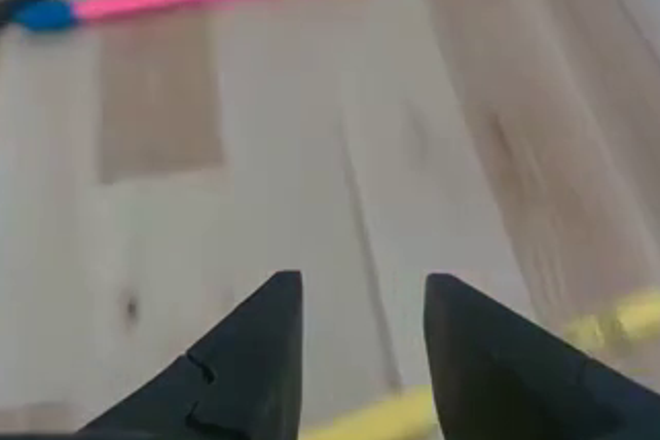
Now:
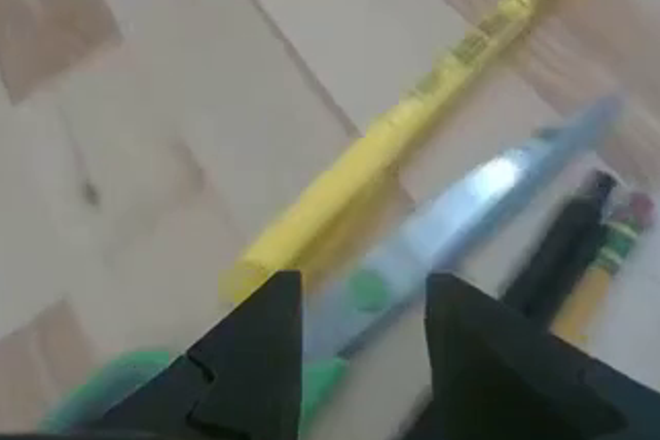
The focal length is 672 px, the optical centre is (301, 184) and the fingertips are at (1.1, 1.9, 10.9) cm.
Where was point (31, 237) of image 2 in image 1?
[58, 322]
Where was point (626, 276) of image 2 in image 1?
out of view
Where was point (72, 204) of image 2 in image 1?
[109, 309]
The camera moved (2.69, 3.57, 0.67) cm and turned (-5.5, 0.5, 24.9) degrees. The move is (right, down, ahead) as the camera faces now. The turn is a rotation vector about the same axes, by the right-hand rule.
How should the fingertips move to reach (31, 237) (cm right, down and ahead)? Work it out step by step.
Match in image 1: (58, 322)
Lens distortion: small
Without the rotation = (58, 322) rotated by (5.5, -0.5, -24.9) degrees = (123, 347)
Parallax in y = 347 - 237 = 110 px
Pixels from centre = 347 - 184 = 163 px
Depth = (focal length * move down - pixels from centre * move ahead) / parallax = (672 * 3.57 - 163 * 0.67) / 110 = (2399.04 - 109.21) / 110 = 2289.83 / 110 = 20.8 cm
Right of the camera = (x - centre x) * depth / focal length = (31 - 301) * 20.8 / 672 = -8.4 cm
Down from the camera = (y - centre y) * depth / focal length = (237 - 184) * 20.8 / 672 = 1.6 cm
From the fingertips = (right, down, depth) - fingertips = (-8.4, 1.6, 20.8) - (1.1, 1.9, 10.9) = (-9.5, -0.3, 9.9) cm
Is that point where the fingertips would close? no
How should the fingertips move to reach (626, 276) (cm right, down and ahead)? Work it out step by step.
Match in image 1: out of view, so can't triangulate
Estimated depth ~ 15.5 cm
Right of the camera = (x - centre x) * depth / focal length = (626 - 301) * 15.5 / 672 = 7.5 cm
Down from the camera = (y - centre y) * depth / focal length = (276 - 184) * 15.5 / 672 = 2.1 cm
From the fingertips = (right, down, depth) - fingertips = (7.5, 2.1, 15.5) - (1.1, 1.9, 10.9) = (6.4, 0.2, 4.6) cm
Is that point where the fingertips would close? no
